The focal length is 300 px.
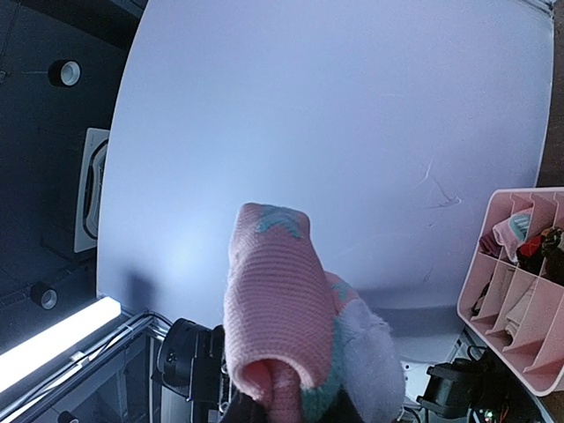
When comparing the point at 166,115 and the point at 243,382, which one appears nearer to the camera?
the point at 243,382

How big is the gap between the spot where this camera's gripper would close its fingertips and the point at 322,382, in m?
0.030

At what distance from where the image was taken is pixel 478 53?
45.9 cm

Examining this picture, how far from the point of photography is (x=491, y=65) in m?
0.456

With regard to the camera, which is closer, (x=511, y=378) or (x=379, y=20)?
(x=511, y=378)

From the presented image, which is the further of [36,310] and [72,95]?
[72,95]

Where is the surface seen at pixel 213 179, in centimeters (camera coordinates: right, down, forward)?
(-15.2, -6.3, 60.9)

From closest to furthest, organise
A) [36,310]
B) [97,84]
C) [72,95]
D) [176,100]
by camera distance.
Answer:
[176,100], [36,310], [72,95], [97,84]

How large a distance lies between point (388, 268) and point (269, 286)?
535mm

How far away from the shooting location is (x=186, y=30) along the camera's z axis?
0.574m

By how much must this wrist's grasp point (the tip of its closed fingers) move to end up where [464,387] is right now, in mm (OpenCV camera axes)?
(238, 184, 211)

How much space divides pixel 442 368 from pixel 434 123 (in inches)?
16.67

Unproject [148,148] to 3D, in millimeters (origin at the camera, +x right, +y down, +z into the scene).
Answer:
(-319, -142, 632)

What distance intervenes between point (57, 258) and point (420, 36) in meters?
2.836

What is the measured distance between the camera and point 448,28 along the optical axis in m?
0.465

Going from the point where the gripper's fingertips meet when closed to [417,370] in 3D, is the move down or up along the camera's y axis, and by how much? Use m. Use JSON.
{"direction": "down", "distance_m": 0.173}

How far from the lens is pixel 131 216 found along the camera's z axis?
0.667m

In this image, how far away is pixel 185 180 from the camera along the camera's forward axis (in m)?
0.623

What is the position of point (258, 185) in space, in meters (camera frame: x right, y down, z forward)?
(-0.055, -0.048, 0.592)

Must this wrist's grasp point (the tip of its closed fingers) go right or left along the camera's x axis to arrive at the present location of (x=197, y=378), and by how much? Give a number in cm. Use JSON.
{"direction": "left", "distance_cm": 5.5}

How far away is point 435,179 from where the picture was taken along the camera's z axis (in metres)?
0.519

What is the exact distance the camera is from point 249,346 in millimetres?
64

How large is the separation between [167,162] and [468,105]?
642 millimetres

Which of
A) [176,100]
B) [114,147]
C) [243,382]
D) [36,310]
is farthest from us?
[36,310]

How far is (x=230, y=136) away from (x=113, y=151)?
0.330 metres

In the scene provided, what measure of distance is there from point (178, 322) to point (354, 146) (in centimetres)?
43.4

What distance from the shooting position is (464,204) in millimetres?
513
